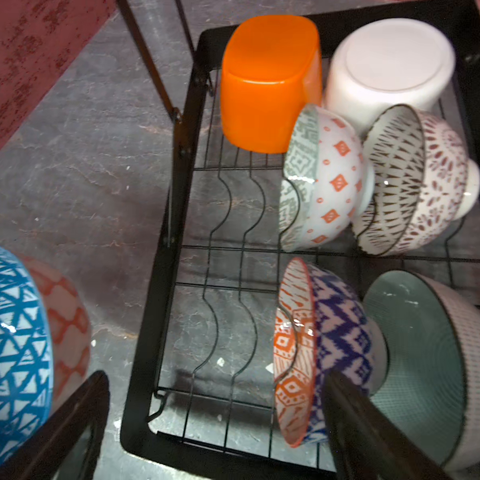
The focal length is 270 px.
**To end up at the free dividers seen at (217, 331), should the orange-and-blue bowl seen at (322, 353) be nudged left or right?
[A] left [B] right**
A

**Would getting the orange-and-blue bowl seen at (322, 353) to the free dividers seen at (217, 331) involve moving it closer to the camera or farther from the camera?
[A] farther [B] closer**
A

